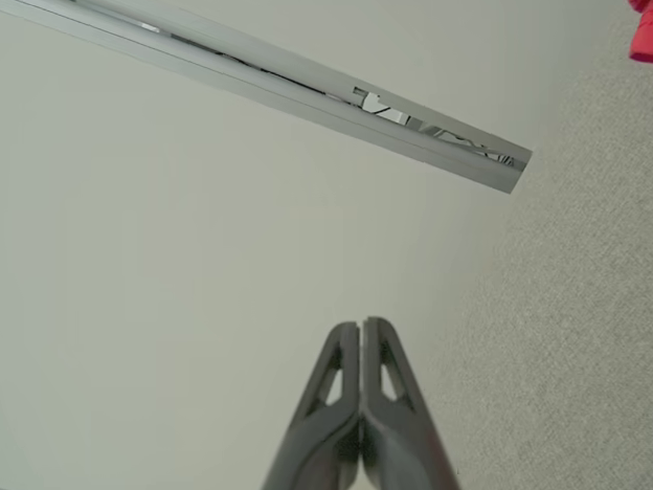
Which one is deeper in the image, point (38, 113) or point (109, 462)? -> point (109, 462)
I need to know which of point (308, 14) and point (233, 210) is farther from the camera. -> point (233, 210)
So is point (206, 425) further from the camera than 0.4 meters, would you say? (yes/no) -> Yes.
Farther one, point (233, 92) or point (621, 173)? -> point (233, 92)
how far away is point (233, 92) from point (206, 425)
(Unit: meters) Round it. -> 0.59
